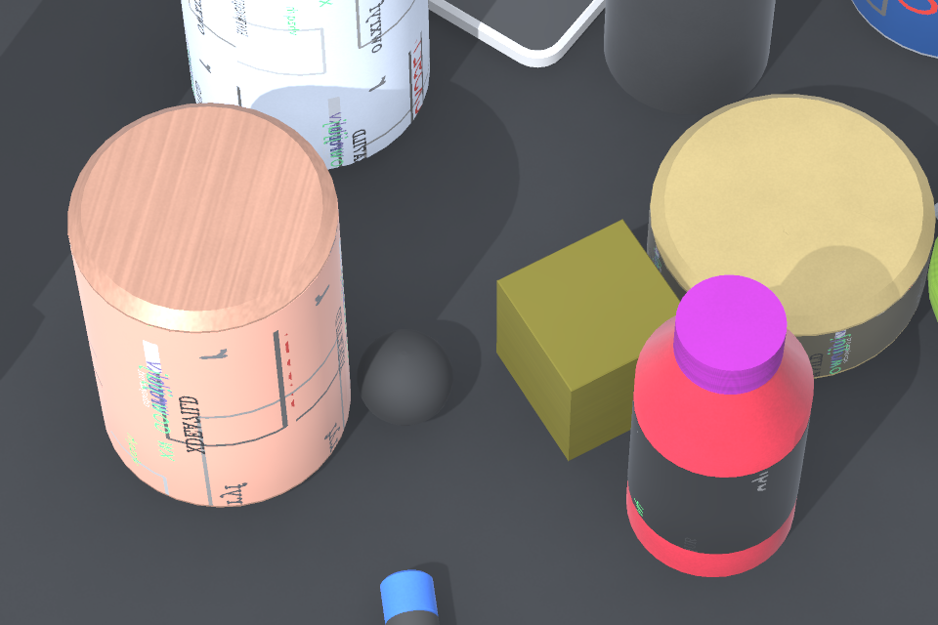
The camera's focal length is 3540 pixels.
From the camera, how far is the bottle at (x=718, y=430)? Report lengths in millimetres. Number only.
963
Distance of the can at (x=213, y=302) from the lens? Report lengths in millimetres. Number only.
950
does the block at (x=582, y=333) sit further than 780 mm away from the lens
(yes/no)
yes
Work out how far the spot at pixel (x=641, y=298) is from the camera's viewpoint. Report lengths in millimetres. Number only.
1028
Report the depth value at the spot at pixel (x=477, y=561). Report lengths in millimetres. Number only.
1033
please estimate depth for the spot at pixel (x=284, y=458)
Report lengths in millimetres. Number only.
1023
Estimate depth: the spot at pixel (x=655, y=491). Report lengths in millimetres. Number only.
1001
